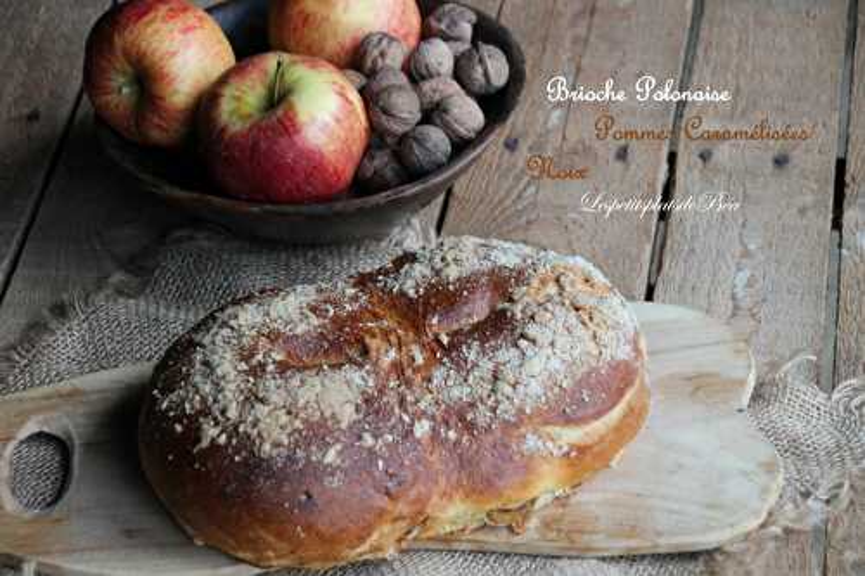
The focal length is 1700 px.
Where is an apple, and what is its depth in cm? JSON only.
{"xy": [282, 130], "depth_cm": 81.9}
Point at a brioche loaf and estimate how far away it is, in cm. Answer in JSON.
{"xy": [391, 403], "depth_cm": 71.6}
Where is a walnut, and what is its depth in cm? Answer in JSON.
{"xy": [395, 111], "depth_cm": 84.7}
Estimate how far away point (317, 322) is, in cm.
74.9
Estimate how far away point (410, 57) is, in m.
0.878
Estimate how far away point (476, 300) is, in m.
0.758
